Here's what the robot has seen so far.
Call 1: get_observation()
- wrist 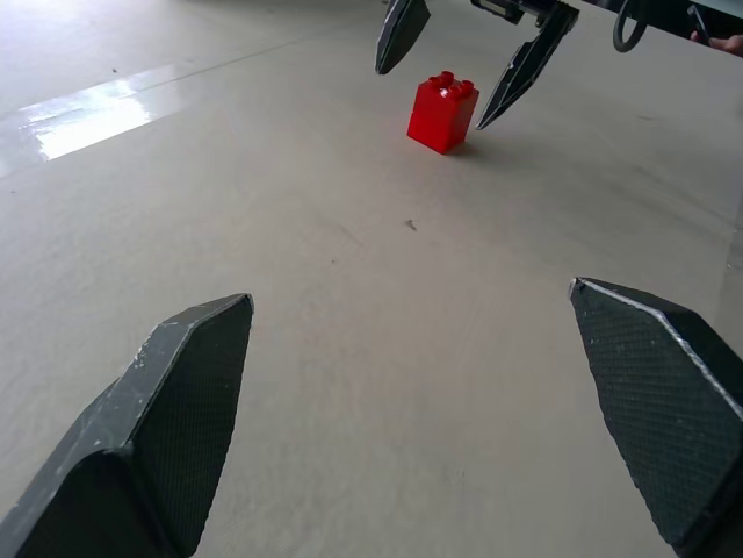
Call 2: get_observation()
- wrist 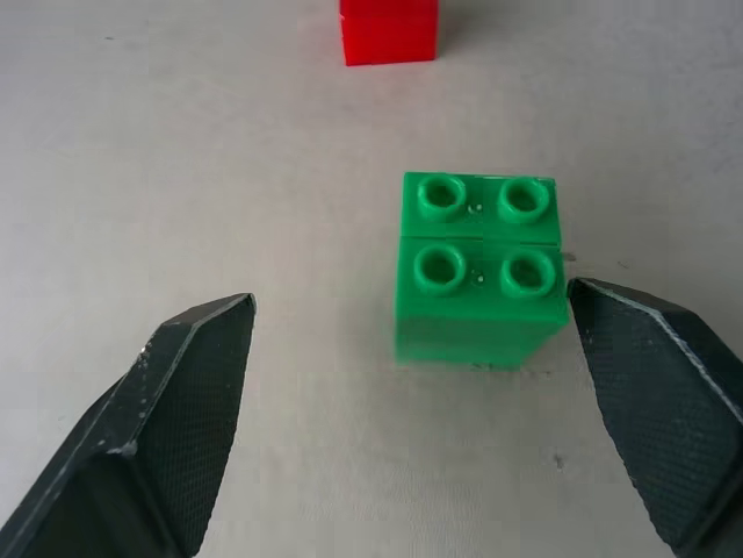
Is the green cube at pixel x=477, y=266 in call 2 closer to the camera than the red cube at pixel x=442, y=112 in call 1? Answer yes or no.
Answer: Yes.
